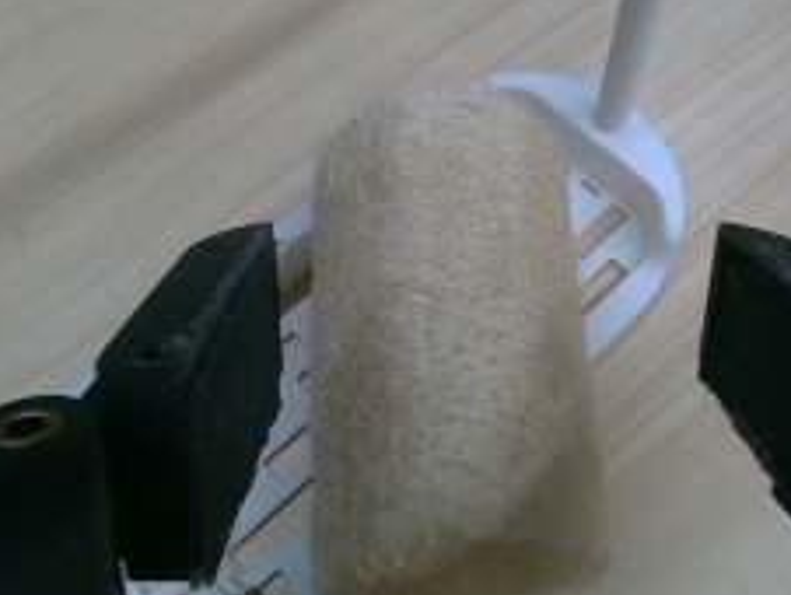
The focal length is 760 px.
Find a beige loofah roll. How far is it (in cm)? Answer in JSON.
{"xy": [456, 449], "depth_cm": 10.6}
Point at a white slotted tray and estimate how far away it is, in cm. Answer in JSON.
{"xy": [624, 187], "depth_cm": 17.0}
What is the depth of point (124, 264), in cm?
17.6
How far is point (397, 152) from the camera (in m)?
0.129
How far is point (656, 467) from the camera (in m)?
0.152
